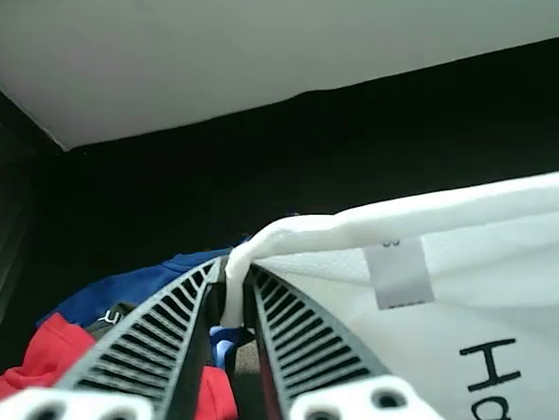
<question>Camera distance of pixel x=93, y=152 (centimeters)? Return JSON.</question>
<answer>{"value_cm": 63.5}</answer>
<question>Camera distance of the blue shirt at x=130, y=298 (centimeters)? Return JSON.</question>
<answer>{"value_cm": 45.0}</answer>
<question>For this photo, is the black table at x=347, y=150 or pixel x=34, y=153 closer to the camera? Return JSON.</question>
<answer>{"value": "black table at x=347, y=150"}</answer>
